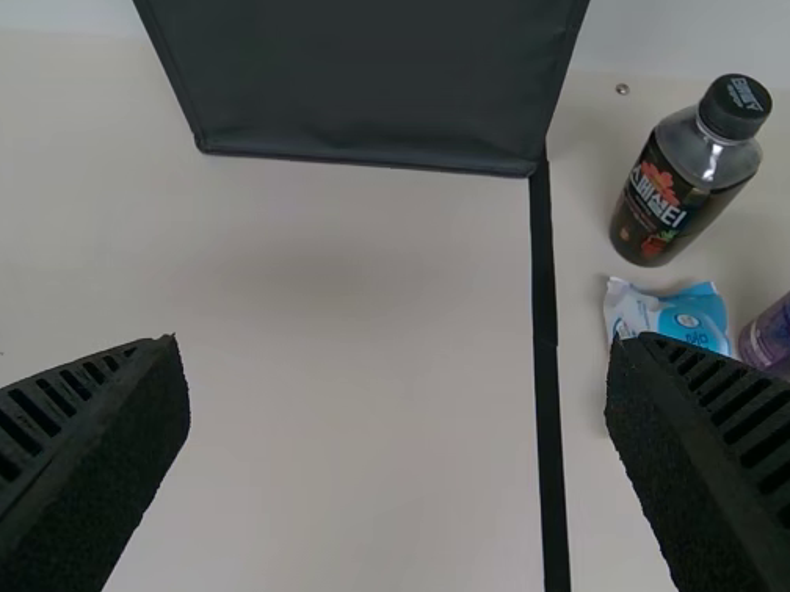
Q1. open gripper how much for the bottle at pixel <699, 157>? Use a full sentence.
A1. Side to side, the width of the bottle at pixel <699, 157> is about 7.2 cm.

Q2. How much length does the bottle at pixel <699, 157> have? Use a full sentence.
A2. The estimate for the length of the bottle at pixel <699, 157> is 16.1 cm.

